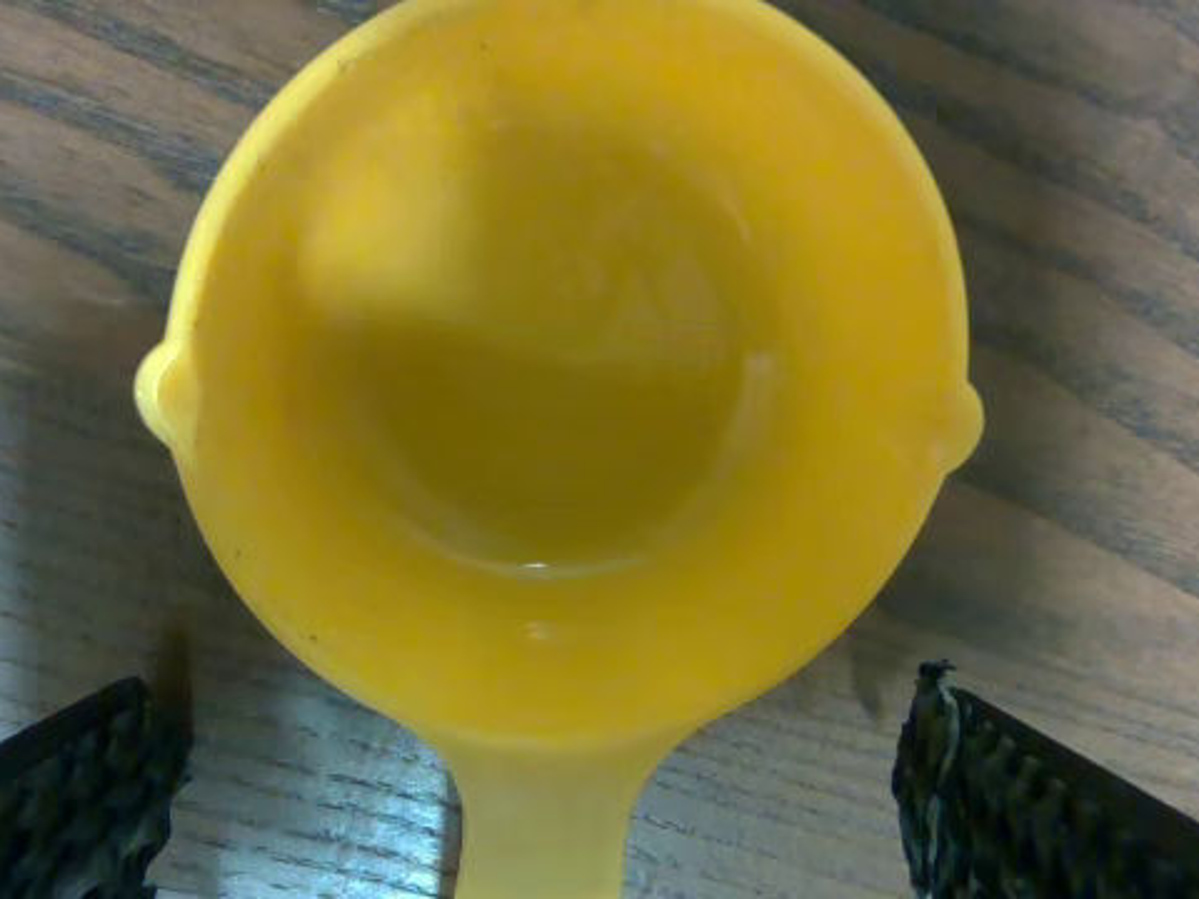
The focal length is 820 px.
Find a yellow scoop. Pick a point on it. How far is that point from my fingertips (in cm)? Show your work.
Where the fingertips would meet: at (535, 738), depth ≈ 9.5 cm
Yellow scoop: at (563, 428), depth ≈ 9.5 cm
Forward = object depth − fingertip depth = 9.5 − 9.5 = 0.0 cm
Right of the fingertips ≈ 0.3 cm
Down from the fingertips ≈ -3.6 cm
Total distance = √(forward² + right² + down²) = √(0.0² + 0.3² + (-3.6)²) = 3.6 cm
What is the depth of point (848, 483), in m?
0.082
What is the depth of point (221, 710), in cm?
9.9
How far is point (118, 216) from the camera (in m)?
0.090
